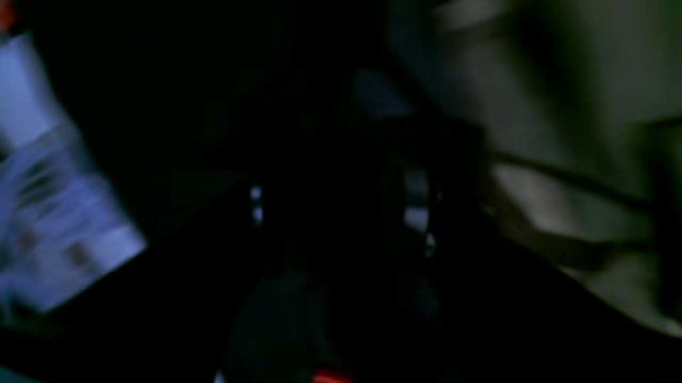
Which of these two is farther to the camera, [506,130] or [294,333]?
[294,333]

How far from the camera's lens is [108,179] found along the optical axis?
218mm

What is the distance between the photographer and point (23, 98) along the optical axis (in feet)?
0.727

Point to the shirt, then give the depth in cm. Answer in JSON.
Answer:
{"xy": [559, 133], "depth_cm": 9.8}

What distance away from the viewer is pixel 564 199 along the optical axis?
4.12 inches

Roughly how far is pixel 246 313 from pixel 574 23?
23.5 cm

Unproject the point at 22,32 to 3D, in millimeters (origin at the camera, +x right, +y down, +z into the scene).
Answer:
(-227, -114, 196)

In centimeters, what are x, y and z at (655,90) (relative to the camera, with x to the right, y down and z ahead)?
(9.3, -3.1, 8.5)

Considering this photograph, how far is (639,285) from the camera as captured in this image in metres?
0.105

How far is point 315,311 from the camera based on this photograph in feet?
0.594

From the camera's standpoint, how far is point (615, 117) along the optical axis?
0.298 feet

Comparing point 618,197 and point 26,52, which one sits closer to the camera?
point 618,197

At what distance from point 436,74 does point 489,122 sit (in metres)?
0.026

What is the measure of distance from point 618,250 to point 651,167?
3.2cm

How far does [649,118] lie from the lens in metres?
0.088

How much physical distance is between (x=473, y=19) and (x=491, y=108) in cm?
3.0

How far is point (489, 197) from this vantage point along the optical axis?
0.115 m

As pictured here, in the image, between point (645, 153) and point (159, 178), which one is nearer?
point (645, 153)
